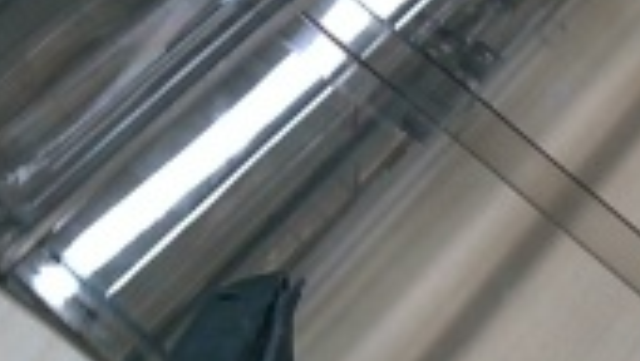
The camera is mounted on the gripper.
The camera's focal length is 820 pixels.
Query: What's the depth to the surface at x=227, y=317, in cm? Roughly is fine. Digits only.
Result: 9
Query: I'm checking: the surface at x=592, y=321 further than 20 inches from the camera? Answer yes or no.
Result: no
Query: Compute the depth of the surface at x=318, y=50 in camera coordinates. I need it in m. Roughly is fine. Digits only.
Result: 0.26
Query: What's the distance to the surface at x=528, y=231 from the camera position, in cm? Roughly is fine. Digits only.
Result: 23
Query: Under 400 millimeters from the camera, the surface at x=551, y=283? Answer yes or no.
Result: yes
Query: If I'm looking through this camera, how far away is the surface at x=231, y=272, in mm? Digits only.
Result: 229
